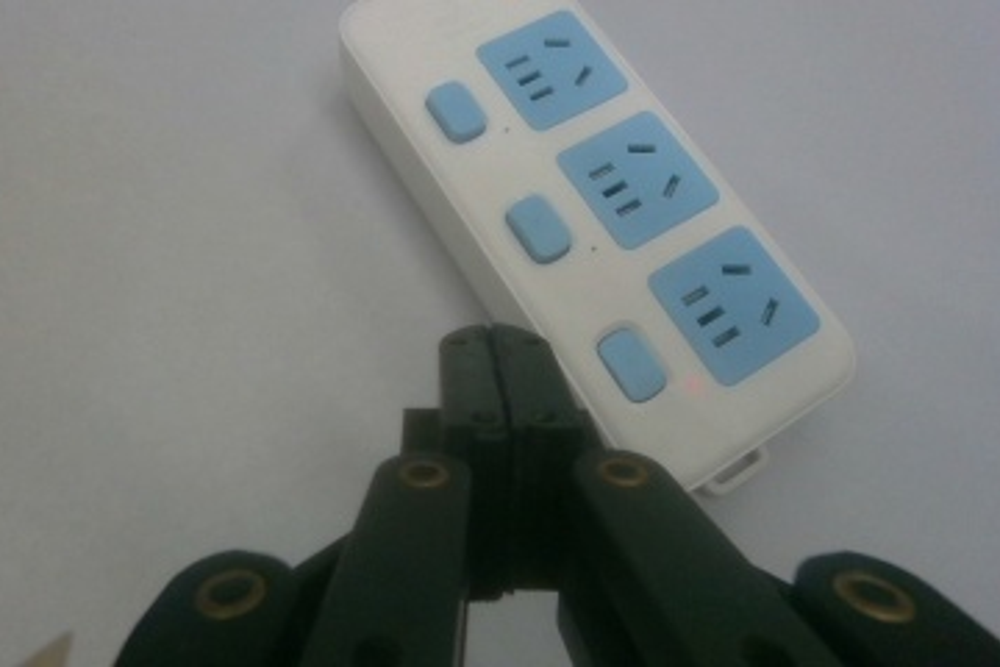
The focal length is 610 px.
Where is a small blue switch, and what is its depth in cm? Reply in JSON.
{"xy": [537, 232], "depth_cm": 15.3}
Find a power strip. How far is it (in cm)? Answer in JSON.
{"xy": [598, 209], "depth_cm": 15.8}
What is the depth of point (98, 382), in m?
0.17
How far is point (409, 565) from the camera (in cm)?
5.8
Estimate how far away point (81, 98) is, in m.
0.20
